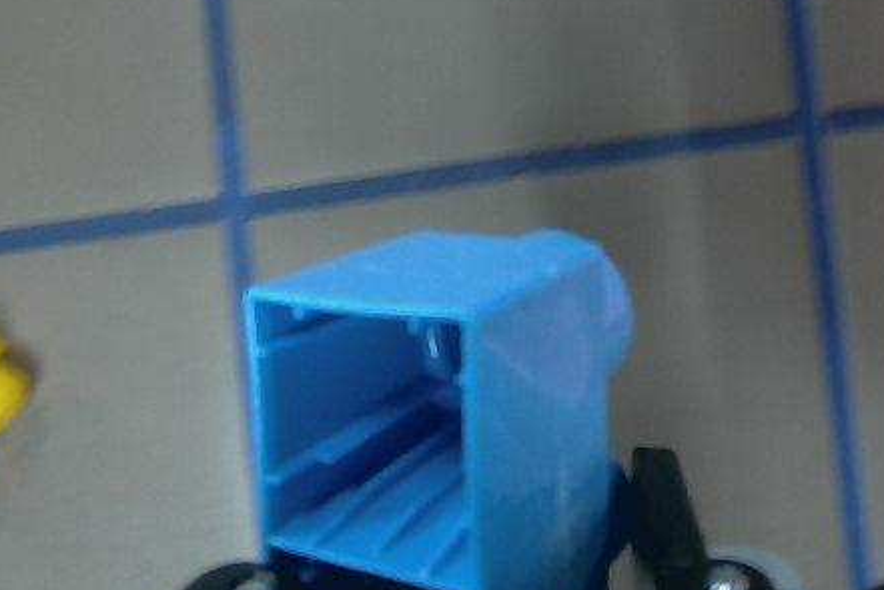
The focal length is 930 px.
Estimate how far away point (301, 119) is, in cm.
38.7
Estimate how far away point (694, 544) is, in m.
0.12
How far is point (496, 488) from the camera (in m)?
0.12
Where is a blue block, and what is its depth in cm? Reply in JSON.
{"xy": [429, 368], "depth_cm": 16.0}
